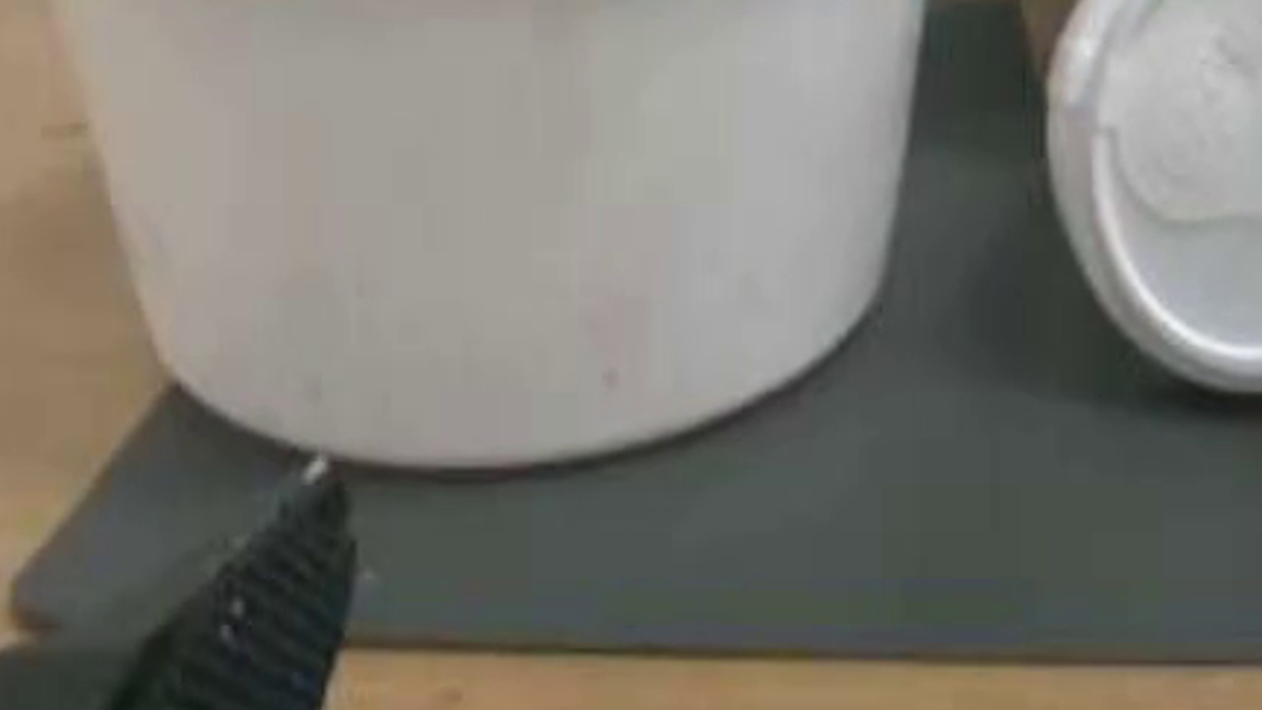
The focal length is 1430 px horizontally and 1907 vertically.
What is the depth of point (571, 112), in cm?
27.7
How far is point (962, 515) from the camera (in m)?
0.301
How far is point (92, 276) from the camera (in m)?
0.401
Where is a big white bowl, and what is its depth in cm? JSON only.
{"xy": [492, 94], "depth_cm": 27.2}
